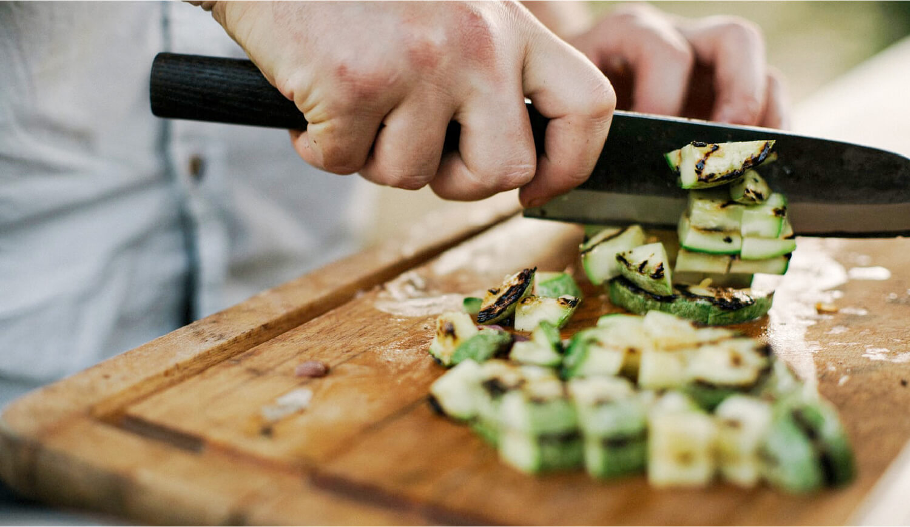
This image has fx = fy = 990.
depth reading for the sliced zucchini cube near (719, 162): 0.308 m
pixel (637, 444) or the black knife handle near (245, 96) in front: pixel (637, 444)
distance the zucchini slice with char marks near (693, 302) to the sliced zucchini cube near (719, 162): 0.045 m
farther from viewpoint pixel (350, 412) vs the zucchini slice with char marks near (693, 302): the zucchini slice with char marks near (693, 302)
